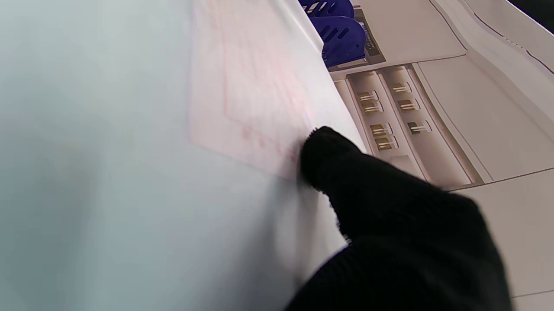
Who's closer to the camera, point (532, 261) or point (451, 182)? Reply in plain English.
=> Should be point (532, 261).
please estimate depth for point (507, 179)
Reply in plain English.
=> Maybe 55.1 cm.
I want the one farther from the camera, point (328, 23) or point (483, 109). Reply in plain English.
=> My answer is point (483, 109).
Tell me if point (442, 52) is nearer to the camera than 50 cm. Answer yes or no.
=> No.
the depth at point (530, 257)? Reply in plain English.
=> Estimated at 44.7 cm.
